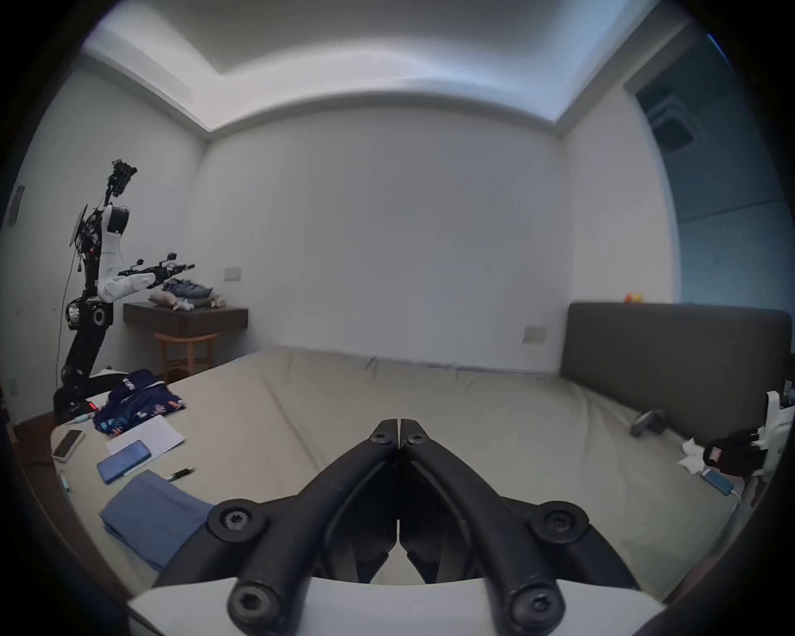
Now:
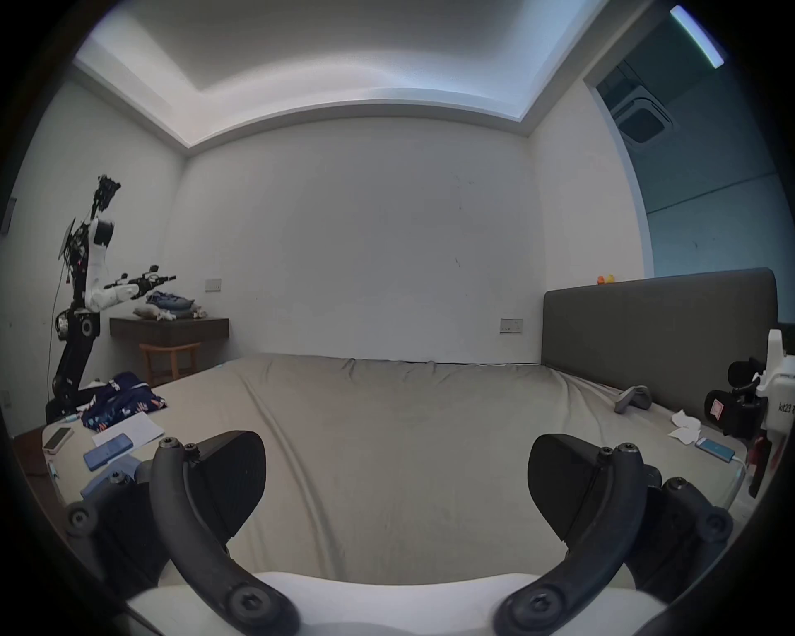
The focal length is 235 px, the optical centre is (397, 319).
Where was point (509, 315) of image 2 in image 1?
[533, 324]
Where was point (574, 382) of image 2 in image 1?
[594, 400]
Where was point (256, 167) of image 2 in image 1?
[280, 155]
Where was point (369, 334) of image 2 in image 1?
[393, 334]
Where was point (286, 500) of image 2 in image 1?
hidden
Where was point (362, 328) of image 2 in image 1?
[385, 327]
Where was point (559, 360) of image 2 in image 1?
[580, 374]
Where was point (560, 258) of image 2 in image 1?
[588, 270]
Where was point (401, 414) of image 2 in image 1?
[429, 425]
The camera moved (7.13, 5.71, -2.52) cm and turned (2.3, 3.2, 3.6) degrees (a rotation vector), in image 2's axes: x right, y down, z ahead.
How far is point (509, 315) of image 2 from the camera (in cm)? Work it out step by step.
In image 1: (533, 324)
Lens distortion: too large to triangulate
Depth by eye ≈ 146.2 cm
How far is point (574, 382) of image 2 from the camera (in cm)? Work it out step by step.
In image 1: (594, 400)
Lens distortion: too large to triangulate
Depth by eye ≈ 94.2 cm
